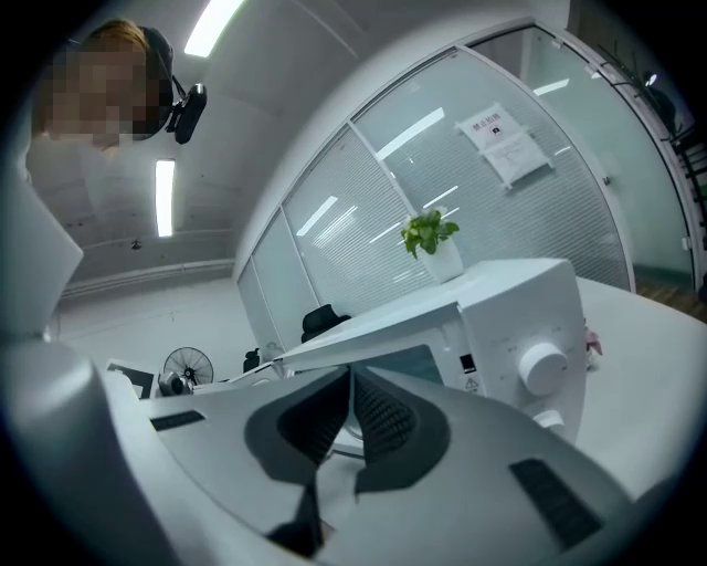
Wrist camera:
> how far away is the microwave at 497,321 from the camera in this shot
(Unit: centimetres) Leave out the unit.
9.9
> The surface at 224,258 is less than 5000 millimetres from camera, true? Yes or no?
Yes.
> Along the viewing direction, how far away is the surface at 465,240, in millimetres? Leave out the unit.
797
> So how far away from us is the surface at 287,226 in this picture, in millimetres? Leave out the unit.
1623
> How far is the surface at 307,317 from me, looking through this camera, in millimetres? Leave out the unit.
1386
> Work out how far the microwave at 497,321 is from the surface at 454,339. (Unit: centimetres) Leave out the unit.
5.4
